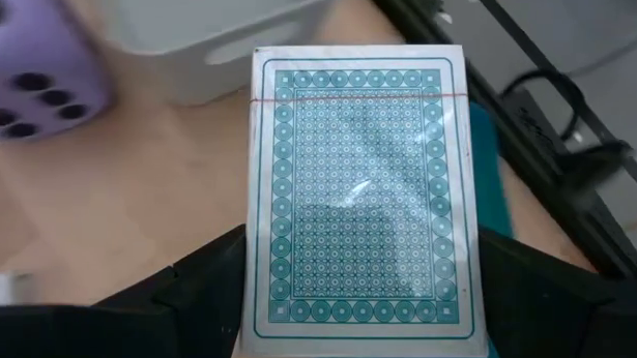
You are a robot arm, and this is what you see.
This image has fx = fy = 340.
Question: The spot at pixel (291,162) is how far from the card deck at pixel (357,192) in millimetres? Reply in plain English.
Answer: It's about 21 mm.

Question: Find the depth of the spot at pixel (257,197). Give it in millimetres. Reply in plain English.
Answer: I'd say 97 mm.

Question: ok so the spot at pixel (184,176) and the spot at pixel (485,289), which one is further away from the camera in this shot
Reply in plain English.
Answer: My answer is the spot at pixel (184,176).

